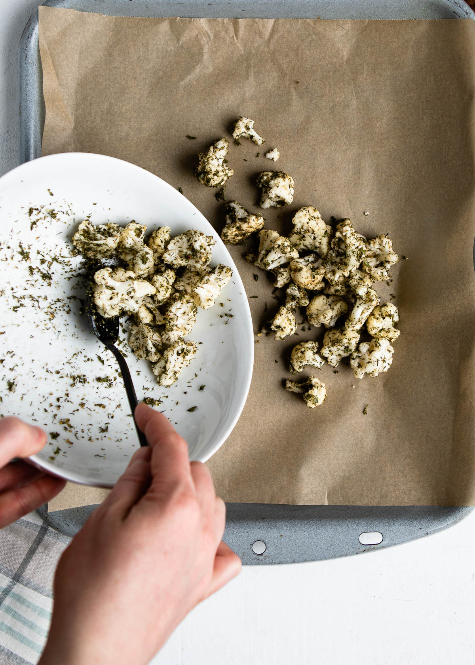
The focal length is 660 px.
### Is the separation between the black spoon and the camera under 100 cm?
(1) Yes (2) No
1

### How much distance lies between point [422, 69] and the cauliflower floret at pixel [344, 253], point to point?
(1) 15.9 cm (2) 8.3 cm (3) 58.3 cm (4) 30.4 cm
1

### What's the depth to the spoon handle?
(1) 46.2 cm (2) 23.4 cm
1

